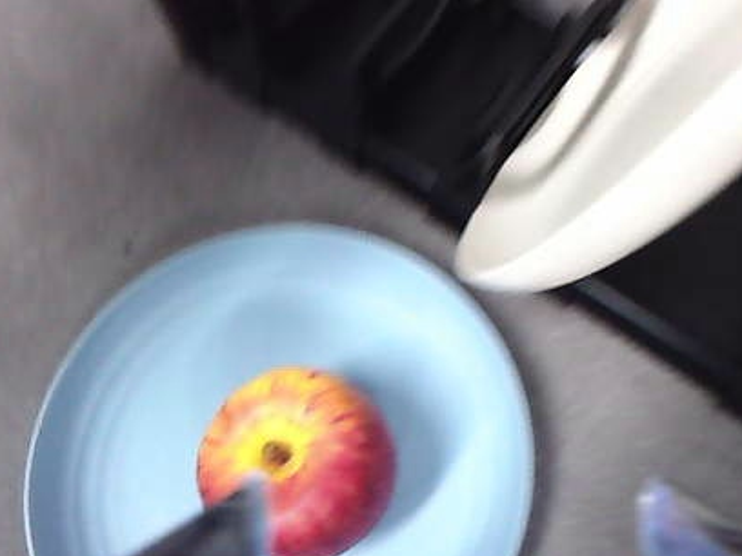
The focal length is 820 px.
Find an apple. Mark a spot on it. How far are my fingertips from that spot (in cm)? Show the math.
Where the fingertips would meet: pixel (459, 502), depth ≈ 13.4 cm
Apple: pixel (297, 427), depth ≈ 28.1 cm
Ahead = object depth − fingertip depth = 28.1 − 13.4 = 14.7 cm
Right of the fingertips ≈ -5.6 cm
Down from the fingertips ≈ 0.3 cm
Distance = √(ahead² + right² + down²) = √(14.7² + (-5.6)² + 0.3²) = 15.7 cm
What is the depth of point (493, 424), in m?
0.340
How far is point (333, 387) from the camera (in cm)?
28.7
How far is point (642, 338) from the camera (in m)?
0.349
